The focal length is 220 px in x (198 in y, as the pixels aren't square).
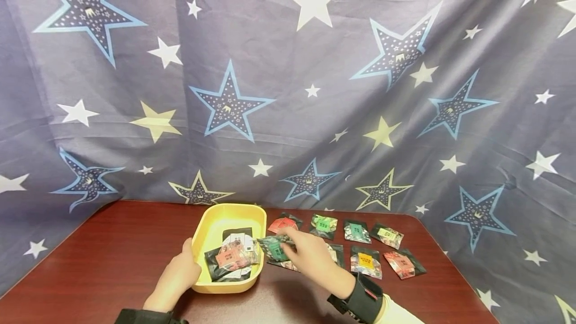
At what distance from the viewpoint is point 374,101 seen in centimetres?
51.6

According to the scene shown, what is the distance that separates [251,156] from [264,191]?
0.485ft

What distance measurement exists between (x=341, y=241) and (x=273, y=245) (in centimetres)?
27.1

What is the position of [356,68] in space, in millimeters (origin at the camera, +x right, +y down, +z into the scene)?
(127, -227, 478)

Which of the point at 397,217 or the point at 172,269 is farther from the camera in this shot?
the point at 397,217

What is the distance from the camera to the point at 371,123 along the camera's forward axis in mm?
600

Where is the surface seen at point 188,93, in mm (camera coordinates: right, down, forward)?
(-252, -175, 505)

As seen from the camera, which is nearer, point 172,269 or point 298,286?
point 172,269

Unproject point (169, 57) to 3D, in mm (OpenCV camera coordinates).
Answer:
(-273, -246, 466)

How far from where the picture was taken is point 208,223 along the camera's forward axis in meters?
0.561

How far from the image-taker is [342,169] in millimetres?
680

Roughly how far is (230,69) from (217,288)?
495 millimetres

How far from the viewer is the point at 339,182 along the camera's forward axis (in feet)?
2.302

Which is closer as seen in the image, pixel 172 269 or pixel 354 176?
pixel 172 269

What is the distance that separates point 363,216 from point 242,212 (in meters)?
0.410

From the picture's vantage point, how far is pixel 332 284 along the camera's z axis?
1.176ft

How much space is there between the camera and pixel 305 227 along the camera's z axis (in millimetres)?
657

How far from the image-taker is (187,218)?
63.1 cm

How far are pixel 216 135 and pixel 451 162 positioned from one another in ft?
2.169

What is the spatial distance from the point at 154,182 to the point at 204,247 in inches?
10.81

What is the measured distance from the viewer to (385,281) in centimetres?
53.6

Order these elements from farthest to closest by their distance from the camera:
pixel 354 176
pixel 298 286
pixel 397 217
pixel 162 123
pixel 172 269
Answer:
pixel 397 217 > pixel 354 176 > pixel 162 123 > pixel 298 286 > pixel 172 269

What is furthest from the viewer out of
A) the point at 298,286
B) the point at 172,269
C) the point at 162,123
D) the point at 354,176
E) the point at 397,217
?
the point at 397,217
